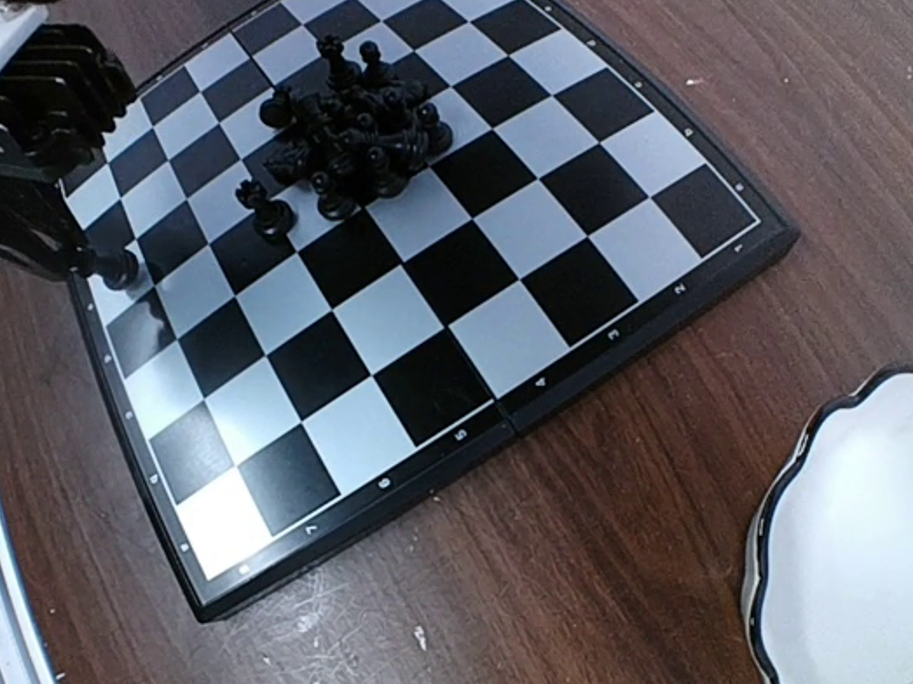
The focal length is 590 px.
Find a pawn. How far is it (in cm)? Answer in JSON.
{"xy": [337, 205], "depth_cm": 22.6}
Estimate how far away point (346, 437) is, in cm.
21.4
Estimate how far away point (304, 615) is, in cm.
22.0
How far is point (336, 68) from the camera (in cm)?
23.7
